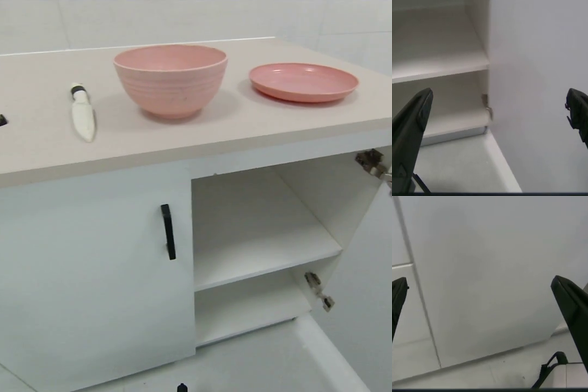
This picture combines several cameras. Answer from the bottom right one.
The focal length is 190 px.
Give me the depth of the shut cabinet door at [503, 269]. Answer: ~350 mm
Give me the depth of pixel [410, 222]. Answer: ~232 mm
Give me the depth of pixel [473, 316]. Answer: ~429 mm
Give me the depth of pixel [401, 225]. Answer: ~231 mm
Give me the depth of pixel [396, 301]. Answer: ~100 mm
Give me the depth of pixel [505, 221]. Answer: ~279 mm
